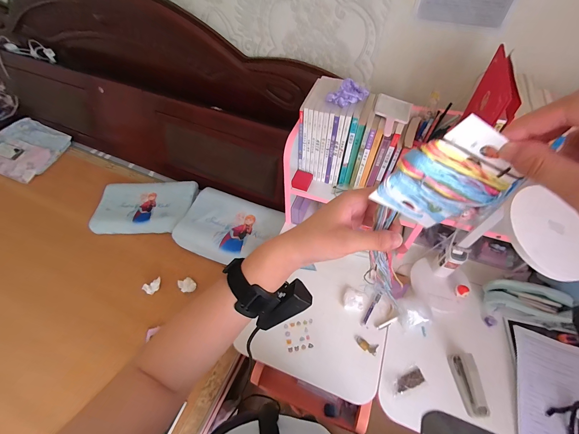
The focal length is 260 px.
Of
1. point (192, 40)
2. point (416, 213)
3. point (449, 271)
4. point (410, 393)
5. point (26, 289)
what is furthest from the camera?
point (26, 289)

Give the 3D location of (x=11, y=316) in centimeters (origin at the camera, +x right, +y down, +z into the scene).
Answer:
(-125.2, 45.1, 118.9)

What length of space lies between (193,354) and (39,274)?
5.142 ft

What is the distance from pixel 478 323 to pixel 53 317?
5.939 feet

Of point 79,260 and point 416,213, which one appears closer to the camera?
point 416,213

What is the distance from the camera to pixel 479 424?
0.62 metres

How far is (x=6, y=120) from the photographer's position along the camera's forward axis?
1.57 meters

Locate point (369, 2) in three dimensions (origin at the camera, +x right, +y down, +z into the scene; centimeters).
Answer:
(20.1, -54.0, 66.7)

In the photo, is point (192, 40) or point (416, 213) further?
point (192, 40)

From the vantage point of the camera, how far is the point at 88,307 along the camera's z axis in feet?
4.57

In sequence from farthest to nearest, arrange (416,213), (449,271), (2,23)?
(2,23) → (449,271) → (416,213)

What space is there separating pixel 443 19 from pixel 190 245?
42.41 inches

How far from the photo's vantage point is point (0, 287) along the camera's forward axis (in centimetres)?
120.4

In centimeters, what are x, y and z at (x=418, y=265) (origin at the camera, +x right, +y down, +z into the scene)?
(40.6, 15.2, 83.3)

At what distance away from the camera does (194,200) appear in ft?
3.84

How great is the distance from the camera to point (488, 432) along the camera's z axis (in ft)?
2.01

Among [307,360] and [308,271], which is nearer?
[307,360]

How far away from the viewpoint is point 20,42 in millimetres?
1354

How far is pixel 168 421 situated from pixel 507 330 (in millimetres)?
840

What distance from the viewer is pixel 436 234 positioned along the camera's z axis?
35.26 inches

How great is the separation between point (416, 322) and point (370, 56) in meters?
0.76

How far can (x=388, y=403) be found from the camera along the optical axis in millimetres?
641

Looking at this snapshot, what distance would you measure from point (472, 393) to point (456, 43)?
863 millimetres
